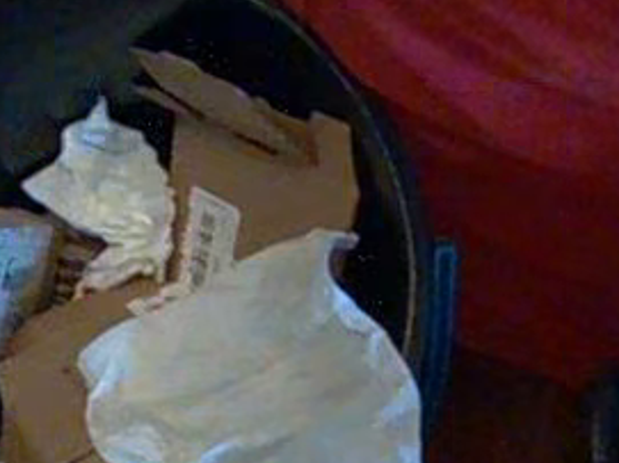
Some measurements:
Input: camera to the spot at column 352, row 395 longer than camera to the spot at column 131, row 26? Return JSON.
Output: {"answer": false}
Input: Please give distance of the spot at column 231, row 261 from the spot at column 131, row 26. Use metres. Return JSON.
Output: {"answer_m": 0.130}
Input: Of the spot at column 156, row 140 and the spot at column 533, row 179, which sits deeper in the scene? Return JSON.
Output: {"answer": "spot at column 156, row 140"}
